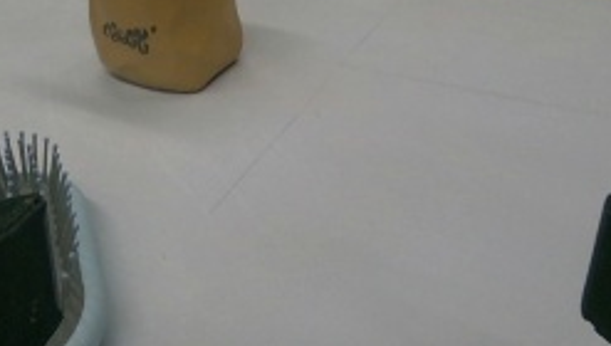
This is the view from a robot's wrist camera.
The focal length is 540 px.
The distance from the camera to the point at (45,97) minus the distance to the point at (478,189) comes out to 6.6 cm.
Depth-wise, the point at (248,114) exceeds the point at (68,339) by 12.3 cm.
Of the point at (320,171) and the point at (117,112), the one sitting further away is the point at (117,112).
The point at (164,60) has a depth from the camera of 28.4 cm.
